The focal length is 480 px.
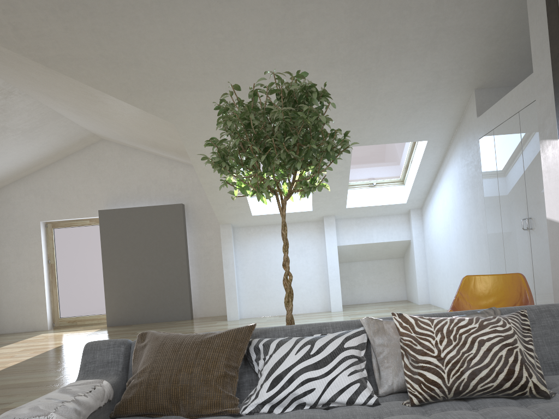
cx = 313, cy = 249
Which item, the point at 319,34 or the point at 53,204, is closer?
the point at 319,34

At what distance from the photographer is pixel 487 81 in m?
5.70

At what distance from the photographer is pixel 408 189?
8.22 m

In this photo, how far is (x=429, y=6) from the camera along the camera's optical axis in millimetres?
4647

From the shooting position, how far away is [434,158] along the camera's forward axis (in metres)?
7.18

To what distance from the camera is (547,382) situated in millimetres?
1974

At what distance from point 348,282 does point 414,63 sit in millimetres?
5112

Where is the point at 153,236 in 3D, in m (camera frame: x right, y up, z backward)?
(-3.06, 0.25, -9.30)

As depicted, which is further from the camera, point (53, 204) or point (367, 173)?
point (53, 204)

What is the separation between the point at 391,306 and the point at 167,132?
4808 mm

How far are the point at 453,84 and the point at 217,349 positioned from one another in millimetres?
4835

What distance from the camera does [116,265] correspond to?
9.27 meters

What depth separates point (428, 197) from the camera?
322 inches

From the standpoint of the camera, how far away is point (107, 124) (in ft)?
24.7

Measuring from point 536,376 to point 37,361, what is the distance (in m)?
5.99

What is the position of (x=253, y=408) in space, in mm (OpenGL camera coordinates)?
(-227, -607, -1853)

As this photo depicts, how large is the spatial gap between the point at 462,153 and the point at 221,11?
11.6ft

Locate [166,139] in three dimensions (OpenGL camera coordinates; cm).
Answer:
(-220, 166, -729)

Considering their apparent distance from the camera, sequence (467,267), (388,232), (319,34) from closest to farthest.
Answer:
(319,34) < (467,267) < (388,232)

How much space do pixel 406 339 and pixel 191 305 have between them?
803cm

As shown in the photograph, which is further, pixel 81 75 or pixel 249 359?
pixel 81 75

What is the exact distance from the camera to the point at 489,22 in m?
4.89

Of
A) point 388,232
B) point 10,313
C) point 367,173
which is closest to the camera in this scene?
point 367,173
